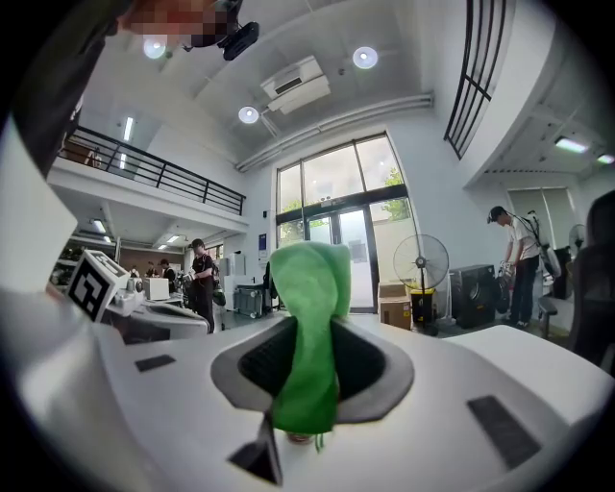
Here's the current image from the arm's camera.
**How far from the spot at pixel 343,176 is the spot at pixel 378,275? (Unit: feet)**
8.7 ft

**Q: distance between the spot at pixel 299,145 and the spot at pixel 288,120? (Unit: feet)**
3.3 ft

**Tell me the distance between the camera and the spot at pixel 343,176. (Unit: feet)**
11.9 ft

**Which is closer to the camera if you compare the spot at pixel 399,238 and the spot at pixel 232,220?**
The spot at pixel 399,238

**The spot at pixel 364,231 is less than 20 ft from camera, true? Write 1 for yes and 0 for no.**
1

**what depth is the spot at pixel 288,120 at
(Unit: feet)**
12.4 ft

